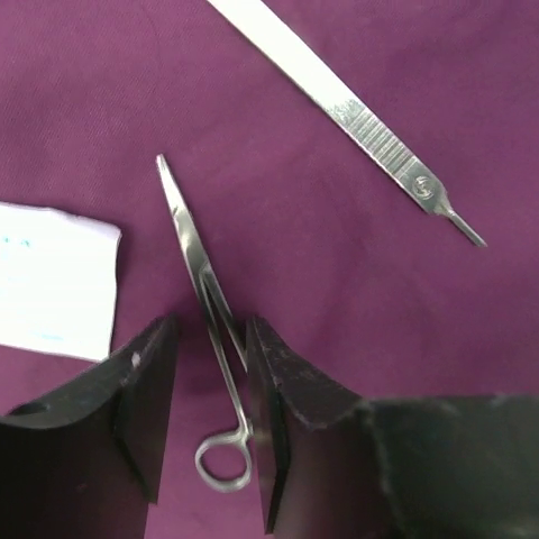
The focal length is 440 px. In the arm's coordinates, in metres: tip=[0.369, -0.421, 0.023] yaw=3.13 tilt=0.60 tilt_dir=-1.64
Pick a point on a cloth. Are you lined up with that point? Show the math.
Cloth: pixel (35, 101)
Where the gripper would land if it went straight down: (209, 323)
Offset right in the image ≈ -0.046 m
Offset up in the image ≈ 0.070 m
Image right, in the arm's axes = (cos(yaw), sin(yaw)) = (cos(3.13), sin(3.13)) = (-1.000, 0.012)
Image up, in the arm's axes = (-sin(yaw), cos(yaw)) = (-0.012, -1.000)
Move = offset right × image right + offset up × image up = -0.046 × (-1.000, 0.012) + 0.070 × (-0.012, -1.000) = (0.045, -0.071) m
Target = tip + move = (0.369, -0.421) + (0.045, -0.071) = (0.414, -0.492) m
Length of the move = √(0.045² + (-0.071)²) = 0.084 m
Lined up (within 0.02 m)? 0.084 ≥ 0.02, so no
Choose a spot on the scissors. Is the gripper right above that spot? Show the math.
Scissors: pixel (207, 286)
Where the gripper would land if it went straight down: (209, 323)
Offset right in the image ≈ 0.000 m
Offset up in the image ≈ 0.015 m
Image right, in the arm's axes = (cos(yaw), sin(yaw)) = (cos(3.13), sin(3.13)) = (-1.000, 0.012)
Image up, in the arm's axes = (-sin(yaw), cos(yaw)) = (-0.012, -1.000)
Move = offset right × image right + offset up × image up = 0.000 × (-1.000, 0.012) + 0.015 × (-0.012, -1.000) = (0.000, -0.015) m
Target = tip + move = (0.369, -0.421) + (0.000, -0.015) = (0.369, -0.436) m
Length of the move = √(0.000² + (-0.015)²) = 0.015 m
Lined up (within 0.02 m)? 0.015 < 0.02, so yes
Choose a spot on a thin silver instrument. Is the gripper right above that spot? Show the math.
Thin silver instrument: pixel (384, 148)
Where the gripper would land if it went straight down: (209, 323)
Offset right in the image ≈ 0.051 m
Offset up in the image ≈ 0.057 m
Image right, in the arm's axes = (cos(yaw), sin(yaw)) = (cos(3.13), sin(3.13)) = (-1.000, 0.012)
Image up, in the arm's axes = (-sin(yaw), cos(yaw)) = (-0.012, -1.000)
Move = offset right × image right + offset up × image up = 0.051 × (-1.000, 0.012) + 0.057 × (-0.012, -1.000) = (-0.052, -0.056) m
Target = tip + move = (0.369, -0.421) + (-0.052, -0.056) = (0.317, -0.477) m
Length of the move = √((-0.052)² + (-0.056)²) = 0.076 m
Lined up (within 0.02 m)? 0.076 ≥ 0.02, so no
